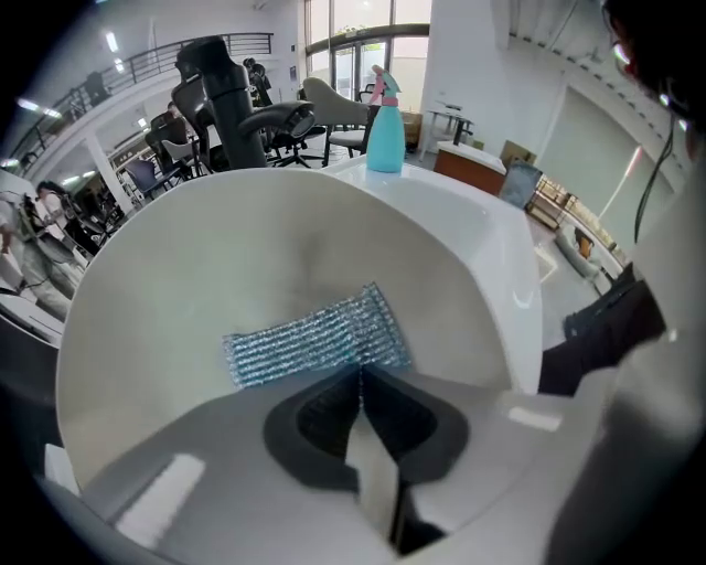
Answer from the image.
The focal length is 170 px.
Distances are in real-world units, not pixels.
(1) What's the straight distance from pixel (302, 156) over to pixel (345, 163)?
Solution: ~1.839 m
(2) From the camera, how far is pixel (302, 156)?
Solution: ~1.587 m
(3) Say the depth of pixel (393, 172).
Solution: ~0.321 m
(4) Say the depth of pixel (473, 222).
Solution: ~0.236 m
